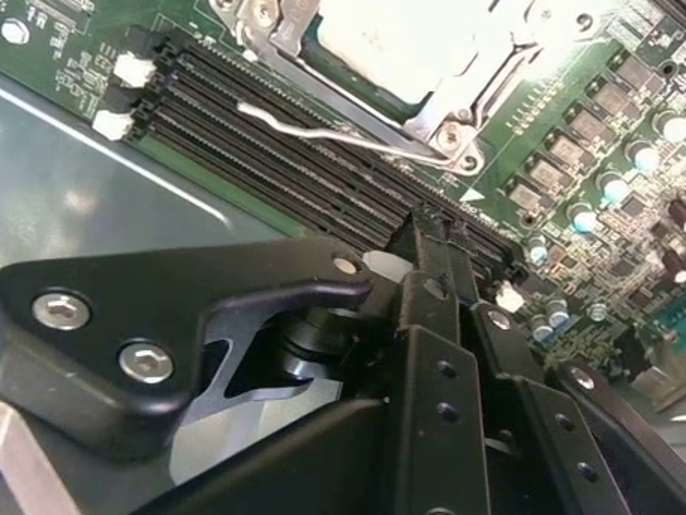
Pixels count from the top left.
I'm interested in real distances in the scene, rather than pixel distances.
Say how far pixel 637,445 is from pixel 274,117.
15.0 cm
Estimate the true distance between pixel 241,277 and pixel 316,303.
1.5 cm
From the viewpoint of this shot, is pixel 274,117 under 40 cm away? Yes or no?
Yes
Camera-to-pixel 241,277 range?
9.5 cm
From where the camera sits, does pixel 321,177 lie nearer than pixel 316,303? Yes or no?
No
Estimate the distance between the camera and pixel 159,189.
21.4 cm
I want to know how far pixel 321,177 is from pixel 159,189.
5.7 cm
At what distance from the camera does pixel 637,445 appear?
9.8 cm
